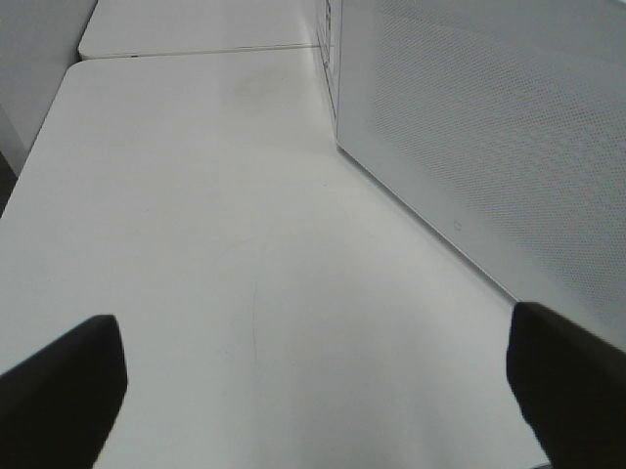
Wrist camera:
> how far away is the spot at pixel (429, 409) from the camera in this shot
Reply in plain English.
From the look of it, the spot at pixel (429, 409) is 0.350 meters from the camera.
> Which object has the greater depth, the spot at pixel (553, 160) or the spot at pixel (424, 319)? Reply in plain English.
In this photo, of the spot at pixel (553, 160) and the spot at pixel (424, 319), the more distant one is the spot at pixel (424, 319).
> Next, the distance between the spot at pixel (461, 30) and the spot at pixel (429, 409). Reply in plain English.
The estimated distance from the spot at pixel (429, 409) to the spot at pixel (461, 30) is 0.272 meters.
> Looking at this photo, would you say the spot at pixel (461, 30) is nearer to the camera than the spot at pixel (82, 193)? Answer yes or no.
Yes.
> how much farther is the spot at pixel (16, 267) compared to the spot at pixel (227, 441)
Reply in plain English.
Subtracting the depth of the spot at pixel (227, 441) from that of the spot at pixel (16, 267) gives 0.109 meters.
